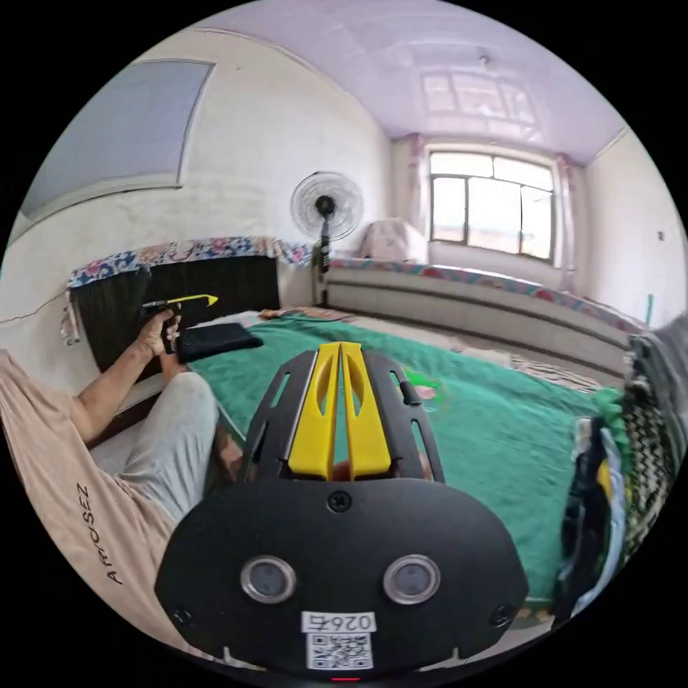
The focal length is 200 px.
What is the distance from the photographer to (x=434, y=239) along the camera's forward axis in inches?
142.36

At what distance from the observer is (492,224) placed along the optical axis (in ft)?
9.522

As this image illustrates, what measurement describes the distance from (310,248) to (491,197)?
3.845 meters

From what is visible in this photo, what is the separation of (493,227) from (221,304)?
15.096 feet

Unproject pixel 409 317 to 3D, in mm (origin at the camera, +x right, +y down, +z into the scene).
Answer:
(602, -331, 1884)

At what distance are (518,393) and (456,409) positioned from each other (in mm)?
330

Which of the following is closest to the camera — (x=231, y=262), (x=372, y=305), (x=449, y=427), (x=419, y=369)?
(x=449, y=427)

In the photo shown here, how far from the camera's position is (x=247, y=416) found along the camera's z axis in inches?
21.80

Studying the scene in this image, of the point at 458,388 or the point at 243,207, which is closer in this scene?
the point at 458,388

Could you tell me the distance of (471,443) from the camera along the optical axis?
453mm

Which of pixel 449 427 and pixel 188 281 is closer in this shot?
pixel 449 427

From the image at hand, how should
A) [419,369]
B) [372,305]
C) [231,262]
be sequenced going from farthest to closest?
[372,305] > [231,262] > [419,369]

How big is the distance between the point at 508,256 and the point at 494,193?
4.408ft

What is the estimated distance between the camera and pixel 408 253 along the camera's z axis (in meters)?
2.729

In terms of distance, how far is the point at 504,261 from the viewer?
290.3 centimetres

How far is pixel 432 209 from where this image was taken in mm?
3415

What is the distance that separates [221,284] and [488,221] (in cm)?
453.1

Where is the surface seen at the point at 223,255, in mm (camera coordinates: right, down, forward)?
(-918, -713, 1258)

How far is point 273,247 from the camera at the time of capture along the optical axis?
5.220 feet

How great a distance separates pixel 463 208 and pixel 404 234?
183.9cm

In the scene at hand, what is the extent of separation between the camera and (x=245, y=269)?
1440 mm

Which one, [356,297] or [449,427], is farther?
[356,297]

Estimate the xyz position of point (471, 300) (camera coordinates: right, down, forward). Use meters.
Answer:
(1.071, -0.438, 1.532)
